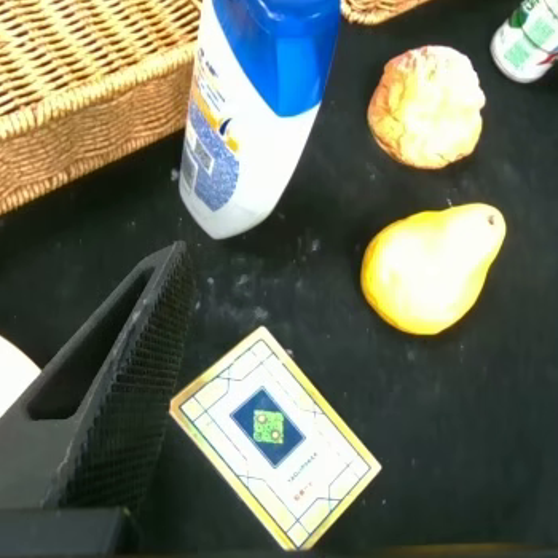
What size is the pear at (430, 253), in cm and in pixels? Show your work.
Real span ≈ 7.3 cm
Endpoints: (397, 326), (452, 207)
Span in the image = √((452 − 397)² + (326 − 207)²) = 131 px
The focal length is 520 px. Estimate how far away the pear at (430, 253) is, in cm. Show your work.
Distance = focal length × real span ÷ span in the image = 520 × 7.3 ÷ 131 = 29.0 cm
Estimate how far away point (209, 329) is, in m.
0.275
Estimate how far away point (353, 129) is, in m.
0.348
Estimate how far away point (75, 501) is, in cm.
6.8
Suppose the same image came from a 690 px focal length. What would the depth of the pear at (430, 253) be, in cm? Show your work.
Distance = focal length × real span ÷ span in the image = 690 × 7.3 ÷ 131 = 38.5 cm
